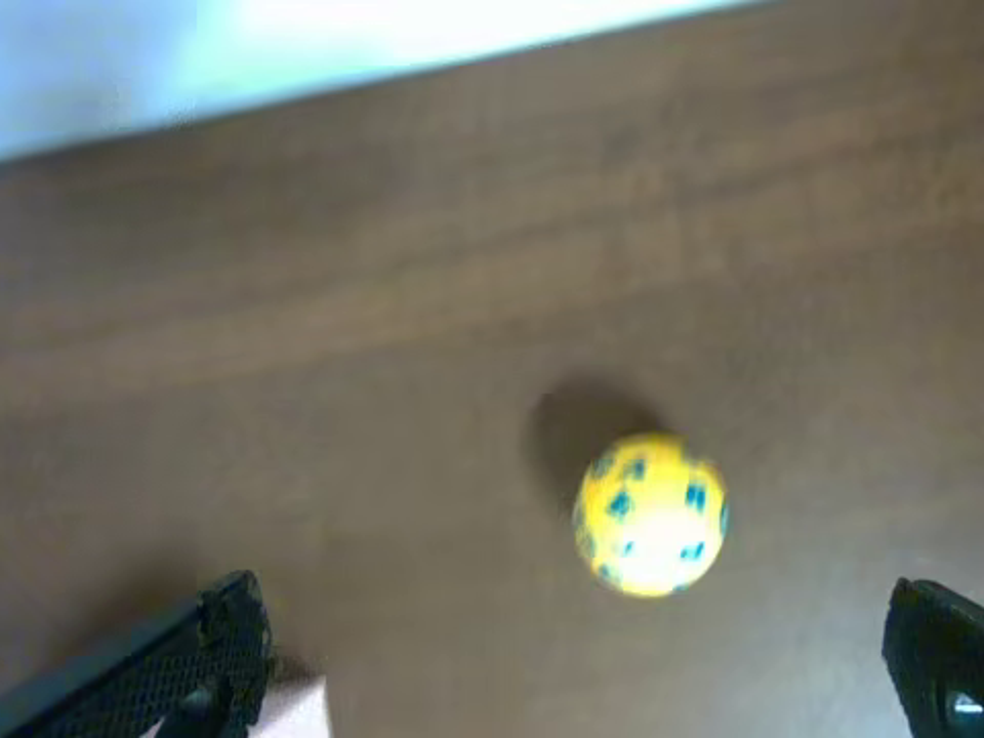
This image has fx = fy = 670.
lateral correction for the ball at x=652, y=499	right
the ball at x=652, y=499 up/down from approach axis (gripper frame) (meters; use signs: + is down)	0.088
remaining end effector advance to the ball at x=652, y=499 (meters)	0.150
